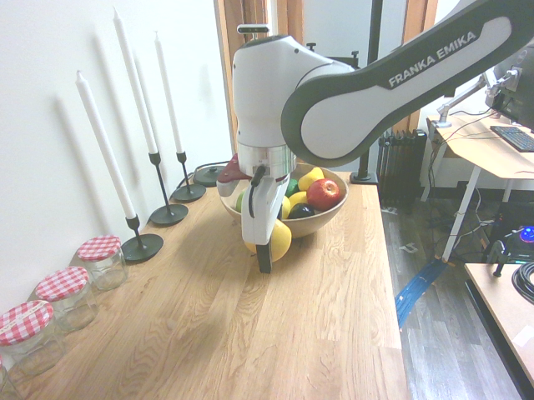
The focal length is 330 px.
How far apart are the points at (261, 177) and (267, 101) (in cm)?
9.9
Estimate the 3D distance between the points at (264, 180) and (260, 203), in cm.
4.6
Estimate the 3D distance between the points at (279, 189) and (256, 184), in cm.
9.5
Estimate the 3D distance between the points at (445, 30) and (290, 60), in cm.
16.9
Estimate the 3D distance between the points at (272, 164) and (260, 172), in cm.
2.1
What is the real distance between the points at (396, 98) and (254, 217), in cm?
22.0
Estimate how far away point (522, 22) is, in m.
0.29
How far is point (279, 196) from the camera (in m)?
0.52
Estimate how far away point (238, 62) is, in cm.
40.7
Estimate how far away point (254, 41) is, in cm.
39.5
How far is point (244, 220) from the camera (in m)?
0.44
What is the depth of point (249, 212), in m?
0.43
